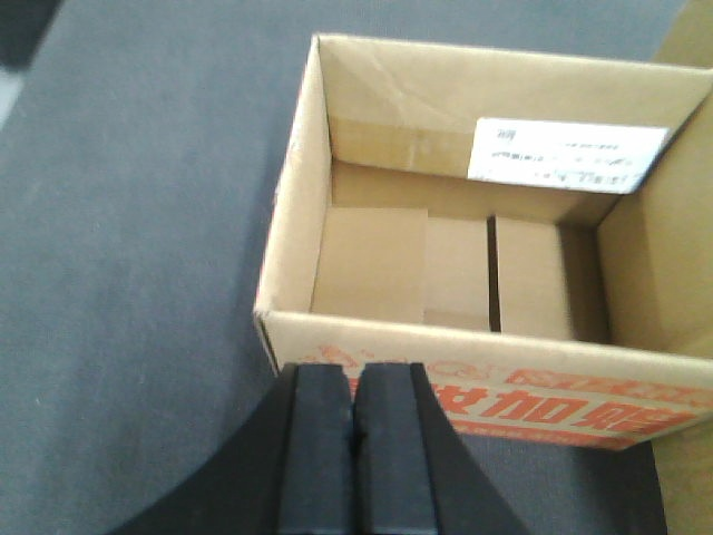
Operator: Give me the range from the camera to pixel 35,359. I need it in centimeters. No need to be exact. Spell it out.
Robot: Thirty-six centimetres.
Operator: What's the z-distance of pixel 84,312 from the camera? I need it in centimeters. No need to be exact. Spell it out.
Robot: Thirty-eight centimetres.
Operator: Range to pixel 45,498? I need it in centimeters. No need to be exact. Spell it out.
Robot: Thirty-two centimetres.
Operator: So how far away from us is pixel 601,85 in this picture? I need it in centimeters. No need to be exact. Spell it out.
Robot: Twenty-eight centimetres.
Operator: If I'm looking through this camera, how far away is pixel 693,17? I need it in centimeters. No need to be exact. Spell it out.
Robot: Thirty-one centimetres.
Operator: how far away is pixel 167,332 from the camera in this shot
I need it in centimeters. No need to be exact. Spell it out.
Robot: Thirty-seven centimetres.
